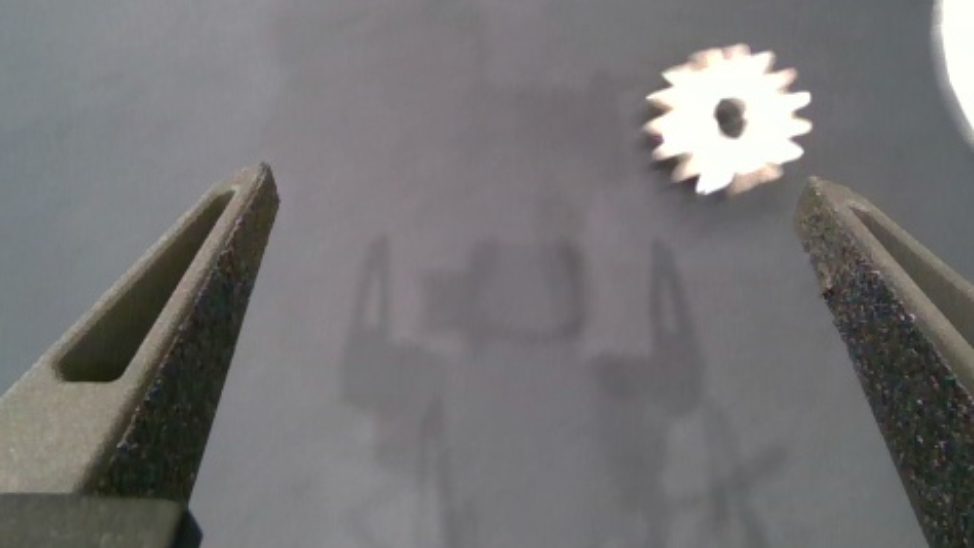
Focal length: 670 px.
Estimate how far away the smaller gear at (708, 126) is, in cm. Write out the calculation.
Actual span ≈ 5.4 cm
Edge pixels: (656, 146), (798, 92)
Apparent span = √((798 - 656)² + (146 - 92)²) = 152 px
Distance from the camera = focal length · actual span / apparent span = 670 · 5.4 / 152 = 23.8 cm
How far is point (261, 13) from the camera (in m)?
0.268
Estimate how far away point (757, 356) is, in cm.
25.8
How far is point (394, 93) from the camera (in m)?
0.265
